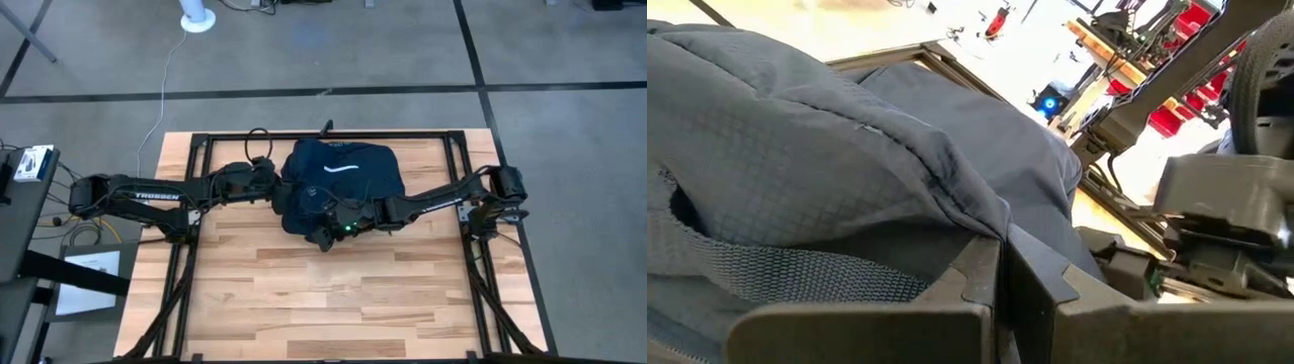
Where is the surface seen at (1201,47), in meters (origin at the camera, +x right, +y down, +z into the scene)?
(0.308, -0.185, 0.435)

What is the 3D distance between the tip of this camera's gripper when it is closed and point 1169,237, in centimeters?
13.0

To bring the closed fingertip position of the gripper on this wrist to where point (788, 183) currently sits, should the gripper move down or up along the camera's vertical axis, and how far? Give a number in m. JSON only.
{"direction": "up", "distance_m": 0.019}

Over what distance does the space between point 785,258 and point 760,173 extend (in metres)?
0.027

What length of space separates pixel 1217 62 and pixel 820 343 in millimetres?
571

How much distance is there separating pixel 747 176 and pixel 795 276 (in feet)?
0.113

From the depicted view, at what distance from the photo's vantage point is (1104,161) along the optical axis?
0.644 meters

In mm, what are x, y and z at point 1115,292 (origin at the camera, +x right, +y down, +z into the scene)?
(28, 21, 63)

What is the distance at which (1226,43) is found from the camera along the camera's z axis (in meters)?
0.419

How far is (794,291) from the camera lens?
0.098m

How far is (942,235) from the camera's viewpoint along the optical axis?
0.322 ft

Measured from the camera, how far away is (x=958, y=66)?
68.4 cm

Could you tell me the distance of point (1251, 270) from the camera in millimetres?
164

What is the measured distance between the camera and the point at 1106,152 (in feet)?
1.942

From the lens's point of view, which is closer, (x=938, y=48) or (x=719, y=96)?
(x=719, y=96)

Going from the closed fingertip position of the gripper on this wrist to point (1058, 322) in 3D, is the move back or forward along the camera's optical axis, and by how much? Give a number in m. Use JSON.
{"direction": "back", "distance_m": 0.052}

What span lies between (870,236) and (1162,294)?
19.3 centimetres

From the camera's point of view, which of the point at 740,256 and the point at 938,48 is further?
the point at 938,48

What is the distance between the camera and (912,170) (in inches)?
3.70

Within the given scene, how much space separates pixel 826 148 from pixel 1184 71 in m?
0.521

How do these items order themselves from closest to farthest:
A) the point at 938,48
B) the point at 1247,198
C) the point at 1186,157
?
the point at 1247,198 < the point at 1186,157 < the point at 938,48

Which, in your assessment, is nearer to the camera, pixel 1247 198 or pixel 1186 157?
pixel 1247 198

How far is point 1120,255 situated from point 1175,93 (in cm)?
38.7

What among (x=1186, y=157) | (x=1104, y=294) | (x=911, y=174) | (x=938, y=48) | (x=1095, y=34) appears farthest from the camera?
(x=1095, y=34)

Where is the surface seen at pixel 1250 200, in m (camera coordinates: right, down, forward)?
(0.118, 0.007, 0.137)

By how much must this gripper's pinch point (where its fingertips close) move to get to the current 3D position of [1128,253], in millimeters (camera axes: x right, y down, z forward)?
(88, 24, 96)

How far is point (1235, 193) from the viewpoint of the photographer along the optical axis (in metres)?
0.141
